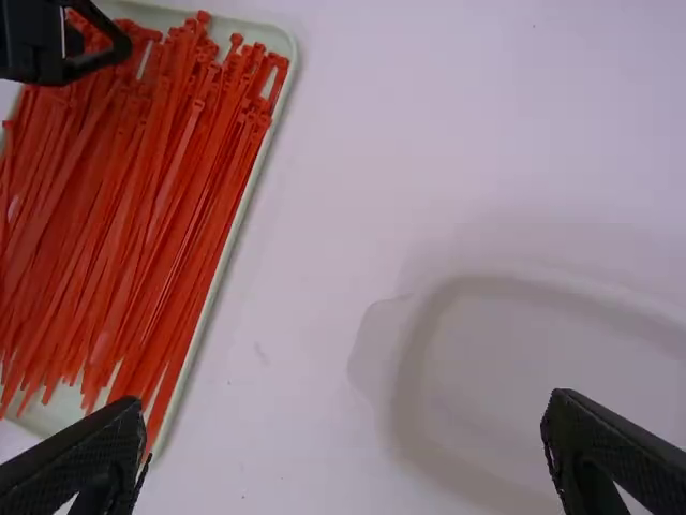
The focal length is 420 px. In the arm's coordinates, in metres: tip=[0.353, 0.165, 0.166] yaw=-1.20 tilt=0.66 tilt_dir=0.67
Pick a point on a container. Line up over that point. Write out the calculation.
Container: pixel (536, 366)
Where the gripper would land: (411, 366)
Error right in the image ≈ 0.077 m
Error up in the image ≈ -0.001 m
Image right, in the arm's axes = (cos(yaw), sin(yaw)) = (cos(-1.20), sin(-1.20)) = (0.362, -0.932)
Image up, in the arm's axes = (-sin(yaw), cos(yaw)) = (0.932, 0.362)
Move = error right × image right + error up × image up = 0.077 × (0.362, -0.932) + (-0.001) × (0.932, 0.362) = (0.027, -0.072) m
Goal = tip + move = (0.353, 0.165) + (0.027, -0.072) = (0.380, 0.093) m
Length of the move = √(0.027² + (-0.072)²) = 0.077 m
Lined up already (within 0.02 m)? 0.077 ≥ 0.02, so no
